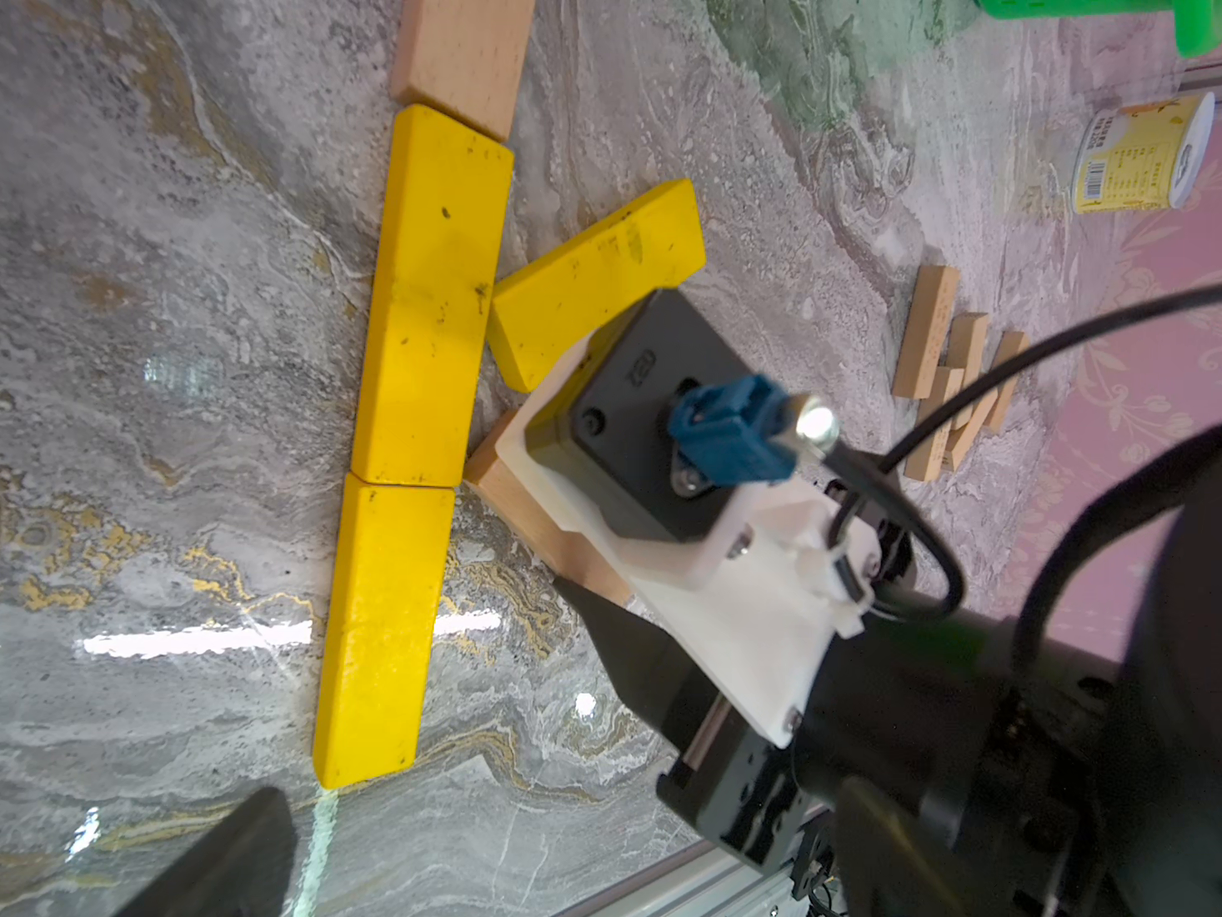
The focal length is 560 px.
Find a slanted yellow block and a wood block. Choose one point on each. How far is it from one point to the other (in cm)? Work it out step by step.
Slanted yellow block: pixel (593, 278), depth ≈ 18.1 cm
Wood block: pixel (461, 55), depth ≈ 13.9 cm
Offset in the image plane ≈ 5.1 cm
Depth offset = 18.1 − 13.9 = 4.2 cm
Total distance = √(offset in the image plane² + depth offset²) = √(5.1² + 4.2²) = 6.6 cm
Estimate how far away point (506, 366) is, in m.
0.178
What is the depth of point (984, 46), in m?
0.323
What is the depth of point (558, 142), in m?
0.178
